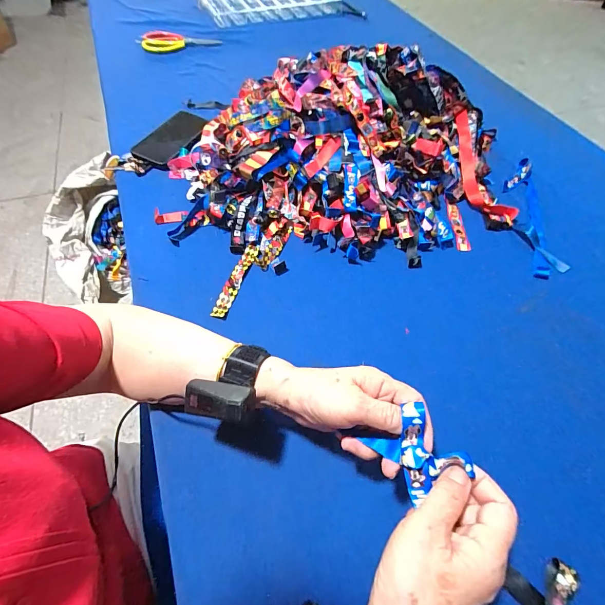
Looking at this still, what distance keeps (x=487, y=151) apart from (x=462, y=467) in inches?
27.27

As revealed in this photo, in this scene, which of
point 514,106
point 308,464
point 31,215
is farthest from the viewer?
point 31,215

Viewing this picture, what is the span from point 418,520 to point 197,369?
0.232 m

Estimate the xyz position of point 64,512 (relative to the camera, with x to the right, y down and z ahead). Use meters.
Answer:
(-0.168, 0.149, 0.234)

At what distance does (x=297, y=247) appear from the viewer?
522 millimetres

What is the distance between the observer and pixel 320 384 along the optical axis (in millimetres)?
304

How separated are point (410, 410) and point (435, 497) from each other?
0.068 metres

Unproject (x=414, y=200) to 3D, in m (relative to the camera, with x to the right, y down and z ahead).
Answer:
(0.191, -0.174, 0.563)

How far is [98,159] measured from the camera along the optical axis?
1.043 m

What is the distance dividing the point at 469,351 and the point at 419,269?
0.139m

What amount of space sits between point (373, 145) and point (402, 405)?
0.437 metres

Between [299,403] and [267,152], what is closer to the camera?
[299,403]

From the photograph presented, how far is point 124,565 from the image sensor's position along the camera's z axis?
34.1cm

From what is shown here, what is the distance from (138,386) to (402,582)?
0.935ft

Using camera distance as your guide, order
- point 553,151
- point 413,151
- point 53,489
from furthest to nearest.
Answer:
point 553,151 > point 413,151 > point 53,489

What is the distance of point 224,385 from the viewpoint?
12.24 inches

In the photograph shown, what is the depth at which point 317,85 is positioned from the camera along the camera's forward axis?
0.579 meters

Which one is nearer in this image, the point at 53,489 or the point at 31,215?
the point at 53,489

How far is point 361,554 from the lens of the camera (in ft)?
1.031

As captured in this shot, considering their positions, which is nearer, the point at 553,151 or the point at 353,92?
the point at 353,92

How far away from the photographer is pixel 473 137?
645 mm

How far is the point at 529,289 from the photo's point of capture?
0.496 meters

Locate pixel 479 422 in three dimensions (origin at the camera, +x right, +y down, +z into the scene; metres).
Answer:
(0.220, 0.149, 0.411)
